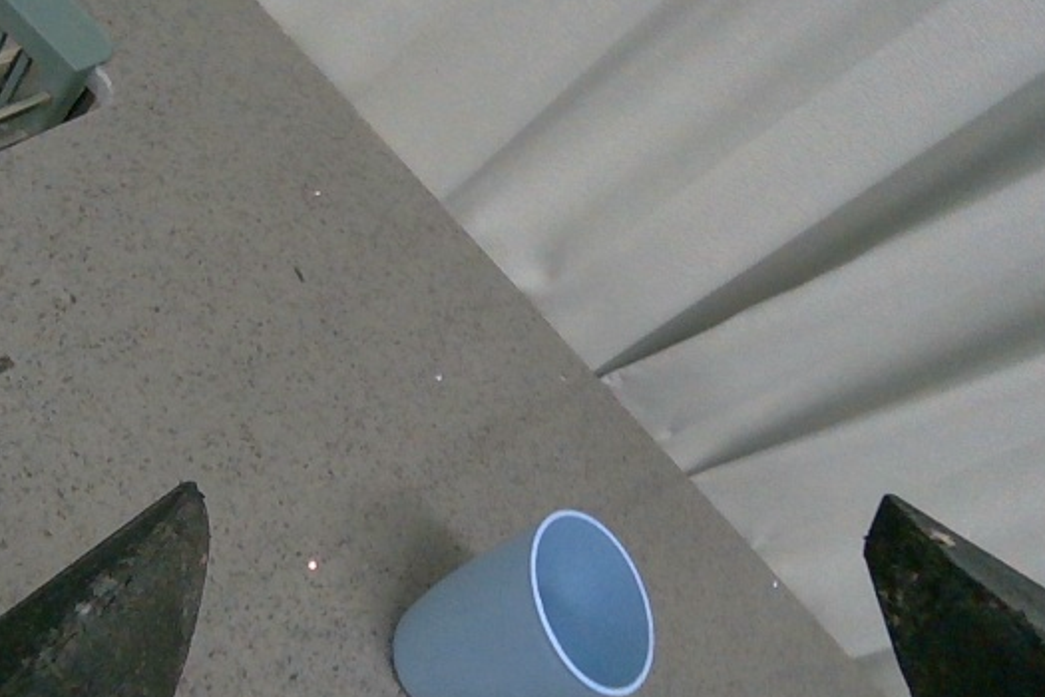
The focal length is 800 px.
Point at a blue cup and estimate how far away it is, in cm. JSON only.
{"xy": [526, 622], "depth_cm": 30.8}
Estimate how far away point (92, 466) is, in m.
0.315
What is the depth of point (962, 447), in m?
0.589
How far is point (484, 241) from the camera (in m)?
0.622
